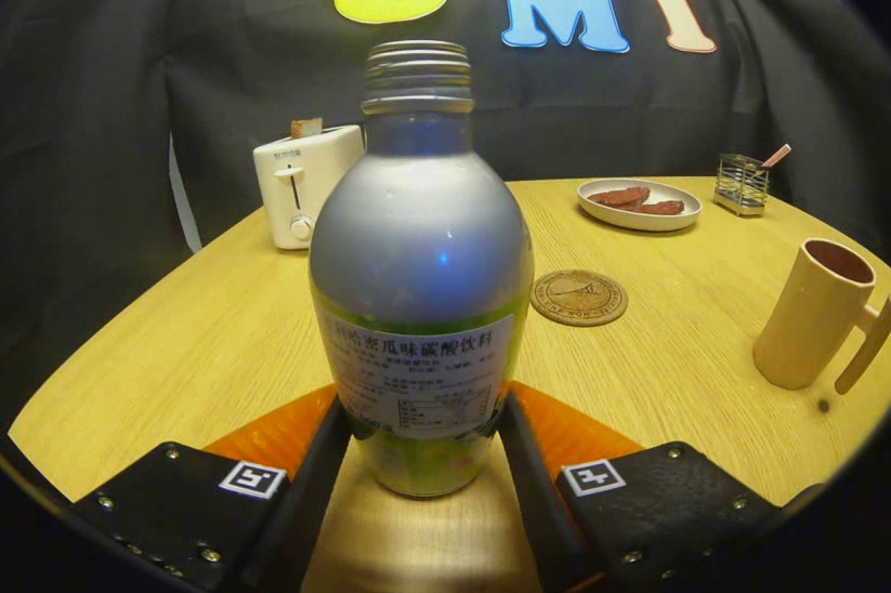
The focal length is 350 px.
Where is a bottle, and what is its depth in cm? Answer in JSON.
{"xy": [418, 240], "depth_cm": 7.6}
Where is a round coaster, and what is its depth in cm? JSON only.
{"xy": [576, 297], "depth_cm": 30.9}
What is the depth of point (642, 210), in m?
0.441
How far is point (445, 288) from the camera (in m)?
0.077
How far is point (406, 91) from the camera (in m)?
0.077
